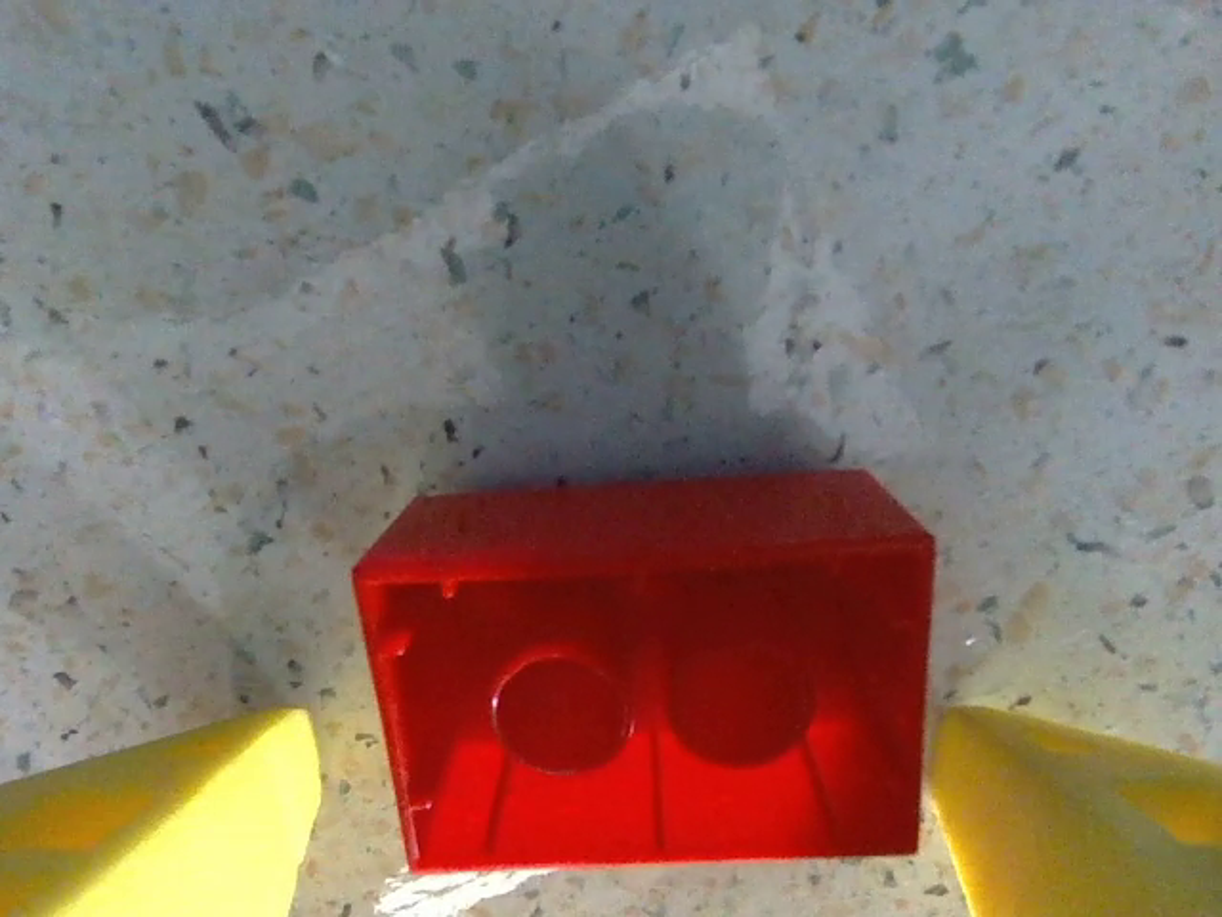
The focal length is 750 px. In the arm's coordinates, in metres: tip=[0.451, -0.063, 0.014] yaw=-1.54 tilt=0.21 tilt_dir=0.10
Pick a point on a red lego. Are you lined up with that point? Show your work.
Red lego: at (631, 673)
Where the gripper would land: (624, 743)
Offset right in the image ≈ 0.002 m
Offset up in the image ≈ 0.022 m
Image right, in the arm's axes = (cos(yaw), sin(yaw)) = (cos(-1.54), sin(-1.54)) = (0.031, -1.000)
Image up, in the arm's axes = (-sin(yaw), cos(yaw)) = (1.000, 0.031)
Move = offset right × image right + offset up × image up = 0.002 × (0.031, -1.000) + 0.022 × (1.000, 0.031) = (0.022, -0.001) m
Target = tip + move = (0.451, -0.063) + (0.022, -0.001) = (0.473, -0.064) m
Distance to move = √(0.022² + (-0.001)²) = 0.022 m
Lined up (within 0.02 m)? 0.022 ≥ 0.02, so no
